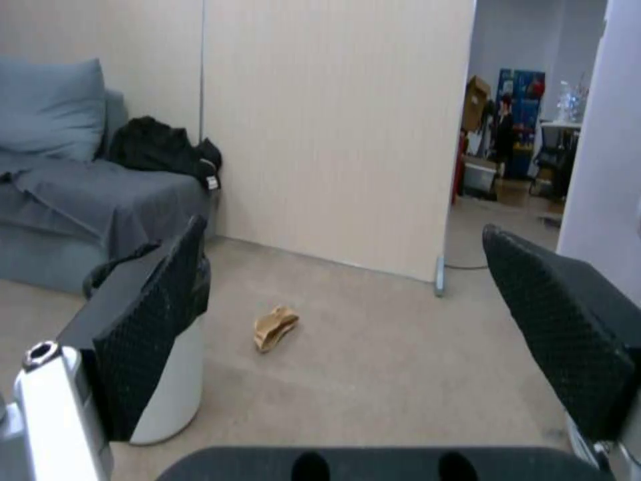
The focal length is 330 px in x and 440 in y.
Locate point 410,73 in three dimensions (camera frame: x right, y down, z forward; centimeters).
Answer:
(40.8, -58.2, 150.2)

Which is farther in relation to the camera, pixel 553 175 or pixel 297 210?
pixel 553 175

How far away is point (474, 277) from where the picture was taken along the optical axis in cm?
175.5

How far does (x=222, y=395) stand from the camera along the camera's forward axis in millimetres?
832

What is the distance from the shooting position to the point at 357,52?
60.52 inches

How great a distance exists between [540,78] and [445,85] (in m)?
5.11

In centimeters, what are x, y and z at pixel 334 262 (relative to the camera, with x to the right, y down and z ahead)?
(6.5, 8.1, 170.4)

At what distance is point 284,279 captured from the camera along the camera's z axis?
57.95 inches

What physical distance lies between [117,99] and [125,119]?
89 millimetres

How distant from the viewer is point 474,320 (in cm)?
132.9

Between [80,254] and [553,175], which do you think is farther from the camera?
[553,175]

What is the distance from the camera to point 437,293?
148.9 centimetres

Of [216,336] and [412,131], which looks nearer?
[216,336]

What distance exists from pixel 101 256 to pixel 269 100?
3.088 ft

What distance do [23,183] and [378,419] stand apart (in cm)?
127.4

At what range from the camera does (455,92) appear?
58.06 inches

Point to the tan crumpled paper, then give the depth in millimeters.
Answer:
[274, 328], 1027 millimeters

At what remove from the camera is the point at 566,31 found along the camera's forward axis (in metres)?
5.47
